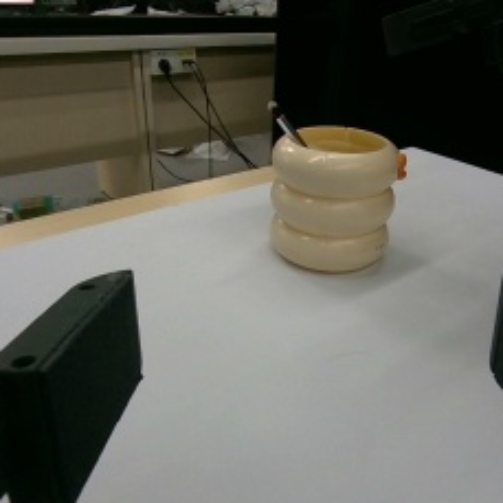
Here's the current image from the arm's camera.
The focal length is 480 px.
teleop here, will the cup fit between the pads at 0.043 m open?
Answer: No.
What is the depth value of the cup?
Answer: 0.357 m.
